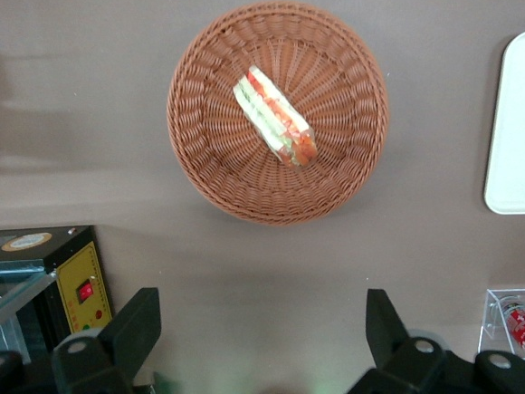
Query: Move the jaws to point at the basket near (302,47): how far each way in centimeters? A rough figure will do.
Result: 3 centimetres right, 18 centimetres up
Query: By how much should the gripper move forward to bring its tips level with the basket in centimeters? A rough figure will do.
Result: roughly 35 centimetres
